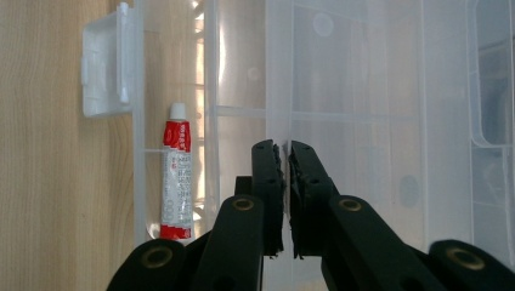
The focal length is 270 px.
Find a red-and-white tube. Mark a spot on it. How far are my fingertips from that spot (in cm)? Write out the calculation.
Where the fingertips would meet: at (278, 160), depth ~ 11.2 cm
Red-and-white tube: at (176, 209), depth ~ 24.2 cm
Ahead = object depth - fingertip depth = 24.2 - 11.2 = 13.0 cm
Right of the fingertips ~ -8.2 cm
Down from the fingertips ~ 5.2 cm
Total distance = sqrt(ahead**2 + right**2 + down**2) = sqrt(13.0**2 + (-8.2)**2 + 5.2**2) = 16.2 cm
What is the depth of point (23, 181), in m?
0.210
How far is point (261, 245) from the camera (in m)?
0.061
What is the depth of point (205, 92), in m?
0.274
